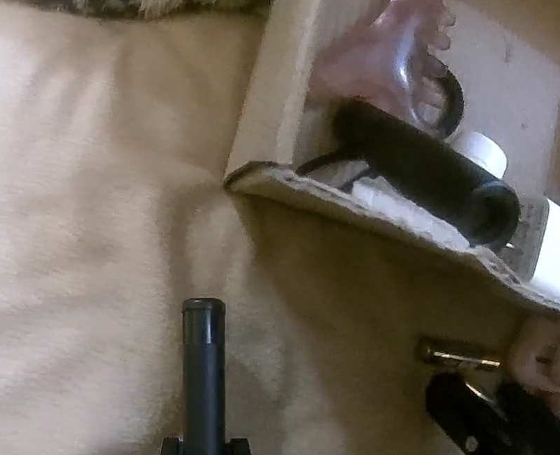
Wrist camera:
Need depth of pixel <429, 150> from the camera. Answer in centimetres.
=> 11.1 cm
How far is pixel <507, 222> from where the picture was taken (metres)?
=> 0.091 m
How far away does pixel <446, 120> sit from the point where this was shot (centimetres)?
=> 17.2 cm
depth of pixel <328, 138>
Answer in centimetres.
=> 16.2 cm
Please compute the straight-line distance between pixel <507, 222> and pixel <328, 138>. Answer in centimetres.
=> 8.5 cm
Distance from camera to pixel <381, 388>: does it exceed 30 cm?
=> Nope
